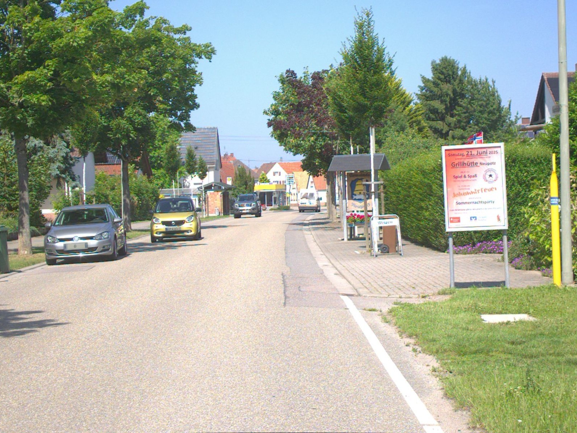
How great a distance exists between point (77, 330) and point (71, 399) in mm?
4909

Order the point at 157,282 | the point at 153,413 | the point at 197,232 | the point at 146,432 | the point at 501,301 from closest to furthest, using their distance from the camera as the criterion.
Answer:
1. the point at 146,432
2. the point at 153,413
3. the point at 501,301
4. the point at 157,282
5. the point at 197,232

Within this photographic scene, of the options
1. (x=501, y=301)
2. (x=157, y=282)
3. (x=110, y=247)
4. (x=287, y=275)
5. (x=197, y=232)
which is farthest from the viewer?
(x=197, y=232)

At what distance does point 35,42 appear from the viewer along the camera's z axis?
34498 millimetres

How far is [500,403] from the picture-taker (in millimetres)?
8273

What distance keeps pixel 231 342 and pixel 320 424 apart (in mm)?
4610

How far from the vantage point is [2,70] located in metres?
35.2

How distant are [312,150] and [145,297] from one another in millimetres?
40073

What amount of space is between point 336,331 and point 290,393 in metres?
4.48

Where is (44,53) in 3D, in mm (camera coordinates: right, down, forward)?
(-6739, -4455, 34075)

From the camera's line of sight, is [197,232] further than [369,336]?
Yes

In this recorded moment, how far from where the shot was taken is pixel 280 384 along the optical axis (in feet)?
33.2

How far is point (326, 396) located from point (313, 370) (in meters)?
1.28

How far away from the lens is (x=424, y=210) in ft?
110

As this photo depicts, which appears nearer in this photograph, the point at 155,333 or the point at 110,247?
the point at 155,333

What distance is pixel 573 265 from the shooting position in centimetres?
1881

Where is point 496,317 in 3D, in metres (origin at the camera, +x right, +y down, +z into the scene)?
(2.53, 1.22, 15.01)

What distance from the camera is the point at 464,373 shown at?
10.7m

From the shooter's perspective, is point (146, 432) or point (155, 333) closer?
point (146, 432)

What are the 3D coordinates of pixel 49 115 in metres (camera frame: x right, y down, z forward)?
(-6.59, -2.77, 34.03)

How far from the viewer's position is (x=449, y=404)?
9225 mm

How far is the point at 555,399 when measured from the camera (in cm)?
852

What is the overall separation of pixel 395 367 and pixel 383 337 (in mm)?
2292
